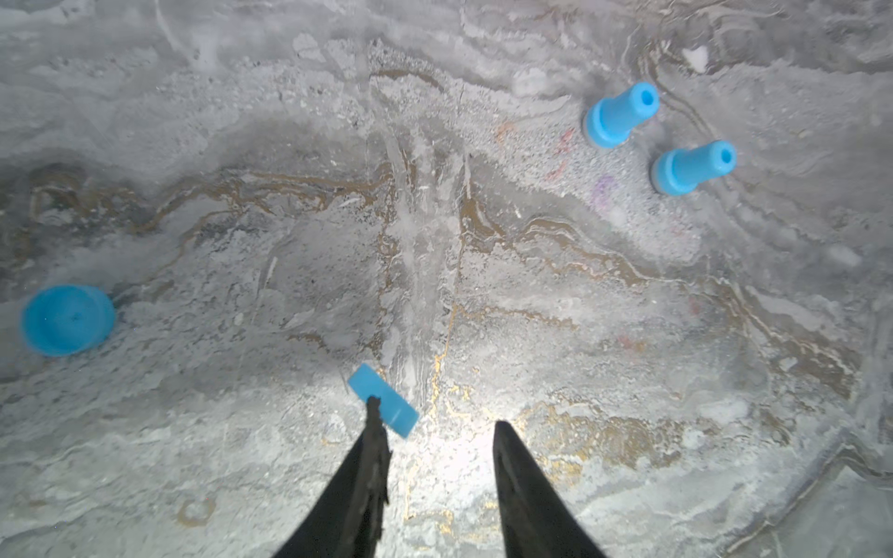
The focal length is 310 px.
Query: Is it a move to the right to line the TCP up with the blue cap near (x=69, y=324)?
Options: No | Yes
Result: No
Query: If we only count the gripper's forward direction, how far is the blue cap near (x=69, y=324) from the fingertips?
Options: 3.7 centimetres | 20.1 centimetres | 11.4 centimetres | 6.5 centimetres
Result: 3.7 centimetres
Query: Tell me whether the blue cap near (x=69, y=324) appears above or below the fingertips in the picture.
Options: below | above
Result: above
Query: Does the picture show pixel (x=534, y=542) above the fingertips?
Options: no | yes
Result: no
